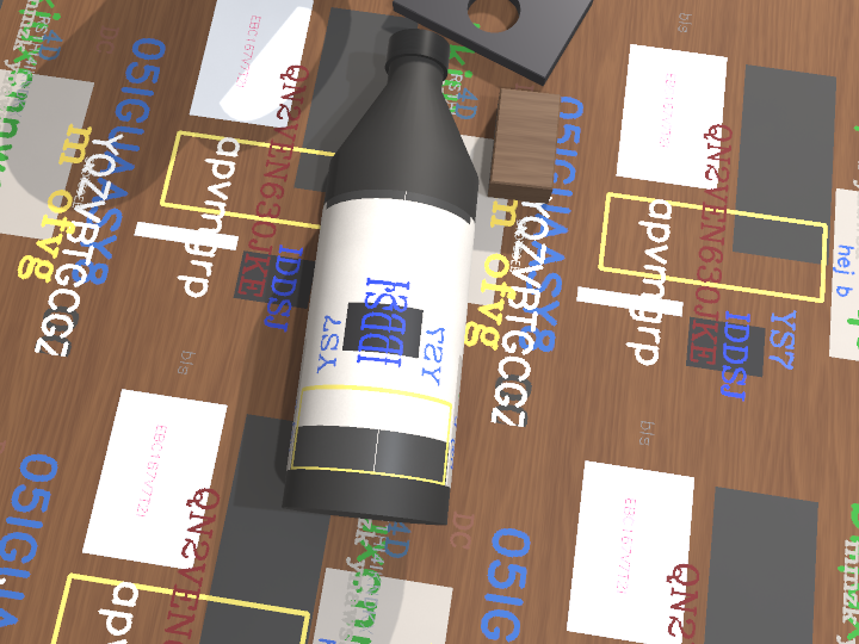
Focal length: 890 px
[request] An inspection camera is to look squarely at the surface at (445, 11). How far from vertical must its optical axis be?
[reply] about 0°
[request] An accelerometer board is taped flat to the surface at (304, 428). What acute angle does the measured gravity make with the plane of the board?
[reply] about 39°
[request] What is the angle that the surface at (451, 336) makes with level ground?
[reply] about 57°
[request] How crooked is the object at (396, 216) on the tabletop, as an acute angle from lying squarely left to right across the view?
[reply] about 84°
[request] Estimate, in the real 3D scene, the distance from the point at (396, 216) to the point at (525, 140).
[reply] about 3.8 in
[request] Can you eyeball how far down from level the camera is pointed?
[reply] about 75°
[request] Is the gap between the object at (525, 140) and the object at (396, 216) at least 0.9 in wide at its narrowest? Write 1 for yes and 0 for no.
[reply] 0
